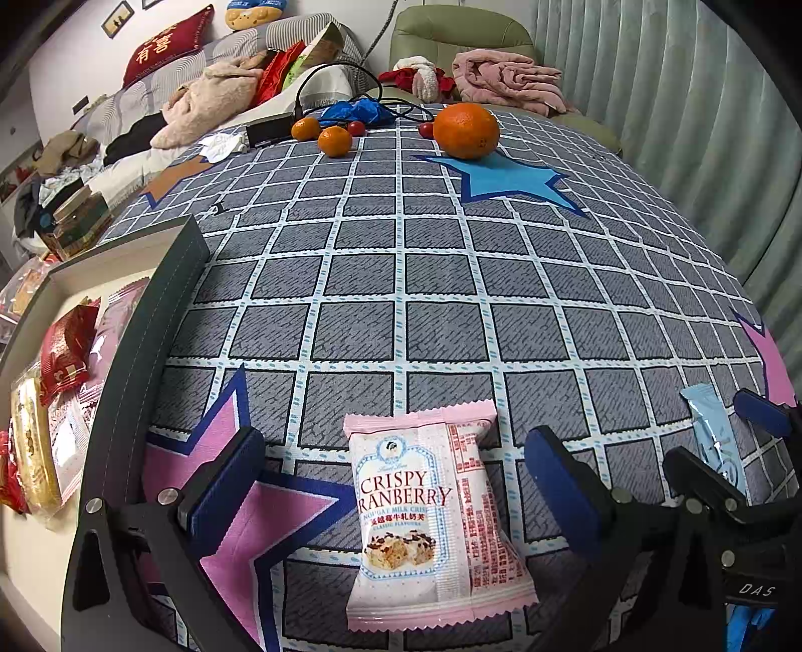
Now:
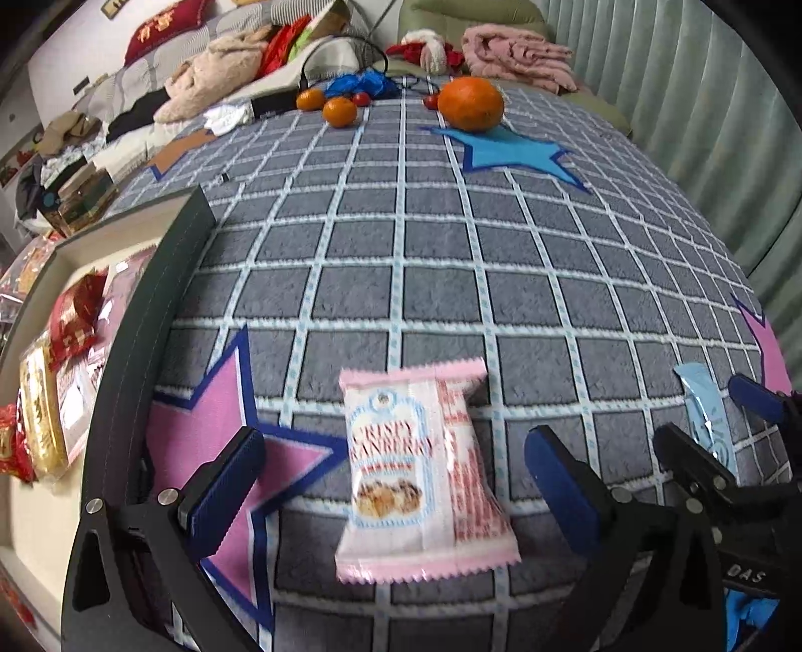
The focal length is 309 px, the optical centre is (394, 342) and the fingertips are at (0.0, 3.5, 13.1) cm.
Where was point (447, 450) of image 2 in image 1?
[460, 497]
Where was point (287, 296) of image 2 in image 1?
[286, 335]
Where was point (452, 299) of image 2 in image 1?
[457, 336]
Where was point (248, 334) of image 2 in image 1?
[245, 375]
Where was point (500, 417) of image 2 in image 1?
[512, 458]
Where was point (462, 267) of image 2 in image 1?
[466, 301]
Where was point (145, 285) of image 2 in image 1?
[139, 317]
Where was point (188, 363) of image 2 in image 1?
[184, 405]
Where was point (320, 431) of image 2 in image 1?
[324, 478]
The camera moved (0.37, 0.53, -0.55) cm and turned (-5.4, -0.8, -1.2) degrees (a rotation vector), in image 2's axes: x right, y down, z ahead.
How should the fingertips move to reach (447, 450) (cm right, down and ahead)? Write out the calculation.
In image 1: (460, 497)
Lens distortion: too large to triangulate
Depth ~ 9.4 cm
Right of the camera ~ 1.7 cm
Down from the camera ~ 3.5 cm
Offset = (right, down, depth) - fingertips = (1.7, 3.5, 9.4) - (0.0, 3.5, 13.1) = (1.7, 0.0, -3.7) cm
Would closing now pinch that exact spot? maybe
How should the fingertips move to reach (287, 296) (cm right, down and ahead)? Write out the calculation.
In image 1: (286, 335)
Lens distortion: small
Corrected for the turn = (286, 335) rotated by (5.4, 0.8, 1.2) degrees = (291, 304)
Shift in y = 304 - 296 = 8 px, too small to triangulate
Depth ~ 14.6 cm
Right of the camera ~ -5.3 cm
Down from the camera ~ -2.3 cm
Offset = (right, down, depth) - fingertips = (-5.3, -2.3, 14.6) - (0.0, 3.5, 13.1) = (-5.3, -5.8, 1.5) cm
Would closing now pinch that exact spot? no
